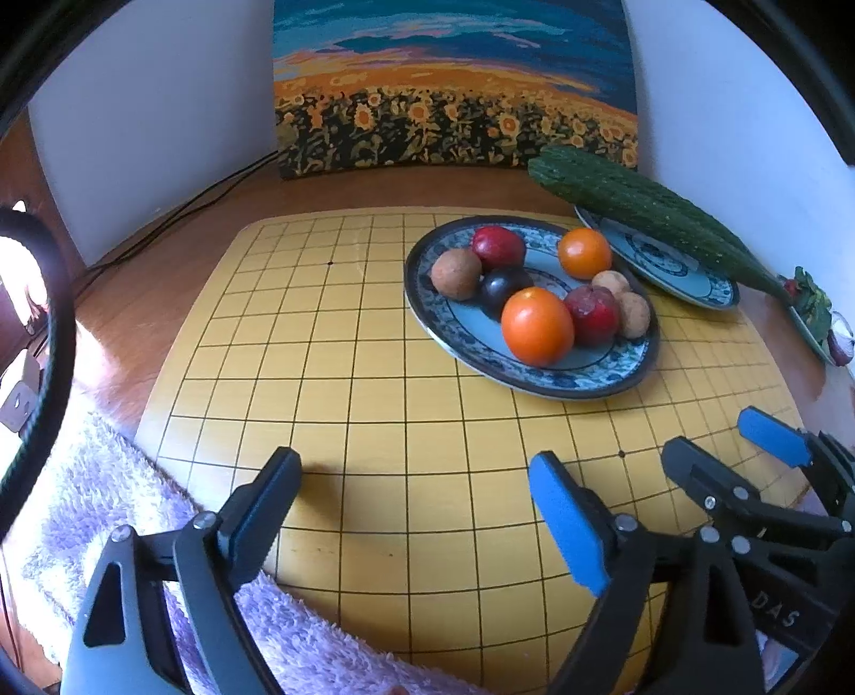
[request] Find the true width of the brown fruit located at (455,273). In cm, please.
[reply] Around 2.4 cm, I'd say.
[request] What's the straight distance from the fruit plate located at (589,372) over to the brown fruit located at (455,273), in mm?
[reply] The distance is about 81 mm.
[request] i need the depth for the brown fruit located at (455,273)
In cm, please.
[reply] About 15.3 cm.
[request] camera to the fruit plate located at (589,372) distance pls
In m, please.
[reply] I'd estimate 0.141 m.
